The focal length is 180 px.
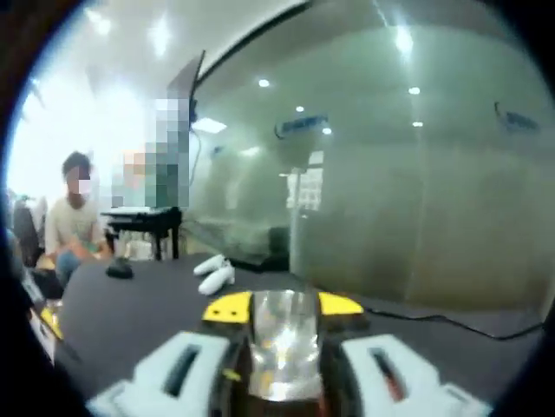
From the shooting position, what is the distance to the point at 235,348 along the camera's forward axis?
0.168 feet

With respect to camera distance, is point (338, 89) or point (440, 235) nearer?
point (440, 235)

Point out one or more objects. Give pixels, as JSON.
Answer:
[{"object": "bowl", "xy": [281, 338]}, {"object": "person", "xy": [73, 221]}, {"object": "cable", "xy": [434, 317]}]

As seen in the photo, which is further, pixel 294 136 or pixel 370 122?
pixel 294 136

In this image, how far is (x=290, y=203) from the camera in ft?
2.148

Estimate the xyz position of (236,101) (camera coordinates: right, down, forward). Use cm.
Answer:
(-28.8, -64.5, 91.8)

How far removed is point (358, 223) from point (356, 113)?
1.102ft

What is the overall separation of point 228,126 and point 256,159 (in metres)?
0.377

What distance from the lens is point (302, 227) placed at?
626 mm

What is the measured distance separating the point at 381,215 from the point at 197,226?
1193mm

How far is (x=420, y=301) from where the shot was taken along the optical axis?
13.43 inches

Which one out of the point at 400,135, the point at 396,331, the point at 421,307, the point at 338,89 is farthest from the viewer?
the point at 338,89

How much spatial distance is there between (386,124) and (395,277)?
422mm

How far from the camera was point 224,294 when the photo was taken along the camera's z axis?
0.404 m

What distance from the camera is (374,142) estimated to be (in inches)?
17.51

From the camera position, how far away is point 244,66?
2.959 feet

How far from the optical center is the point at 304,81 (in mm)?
599

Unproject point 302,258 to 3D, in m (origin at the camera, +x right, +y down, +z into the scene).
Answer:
(0.062, 0.173, 0.633)
